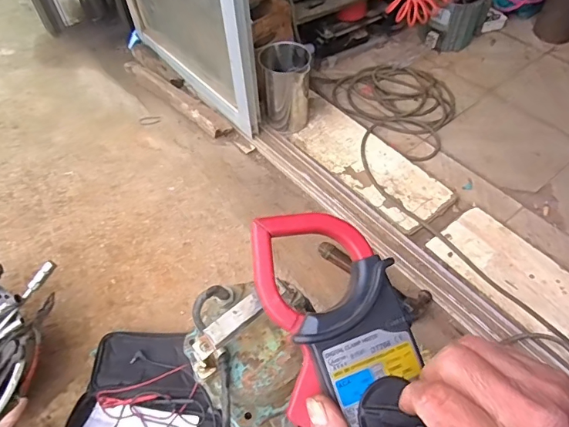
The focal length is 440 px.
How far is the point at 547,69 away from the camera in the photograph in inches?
66.12

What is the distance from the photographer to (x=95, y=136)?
123.1 centimetres

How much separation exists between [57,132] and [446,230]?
42.68 inches

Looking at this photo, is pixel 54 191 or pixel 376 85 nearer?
pixel 54 191

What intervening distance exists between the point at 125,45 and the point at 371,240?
3.840ft

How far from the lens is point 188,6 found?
1.246 m

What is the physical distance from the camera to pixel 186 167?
1141mm

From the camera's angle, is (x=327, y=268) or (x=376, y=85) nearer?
(x=327, y=268)

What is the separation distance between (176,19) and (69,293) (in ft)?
2.883

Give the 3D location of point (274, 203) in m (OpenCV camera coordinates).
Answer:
(-0.026, -0.024, 1.117)

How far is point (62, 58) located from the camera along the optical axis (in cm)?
146.2

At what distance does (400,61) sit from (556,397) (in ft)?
5.004

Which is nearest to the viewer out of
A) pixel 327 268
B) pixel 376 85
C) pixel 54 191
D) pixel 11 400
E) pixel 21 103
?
pixel 11 400

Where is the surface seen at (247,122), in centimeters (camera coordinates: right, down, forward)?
(-10.6, -26.0, 126.0)

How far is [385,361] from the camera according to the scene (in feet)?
0.929

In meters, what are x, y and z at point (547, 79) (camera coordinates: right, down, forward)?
(0.974, -0.499, 1.645)

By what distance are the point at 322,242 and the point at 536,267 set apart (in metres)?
0.508

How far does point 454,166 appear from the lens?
4.214 ft

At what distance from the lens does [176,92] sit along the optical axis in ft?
4.545

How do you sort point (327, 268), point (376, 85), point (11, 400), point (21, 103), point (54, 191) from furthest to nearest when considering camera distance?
point (376, 85) > point (21, 103) > point (54, 191) > point (327, 268) > point (11, 400)

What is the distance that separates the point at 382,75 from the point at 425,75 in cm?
17.6

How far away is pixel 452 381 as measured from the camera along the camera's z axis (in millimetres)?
241

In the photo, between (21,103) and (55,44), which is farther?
(55,44)
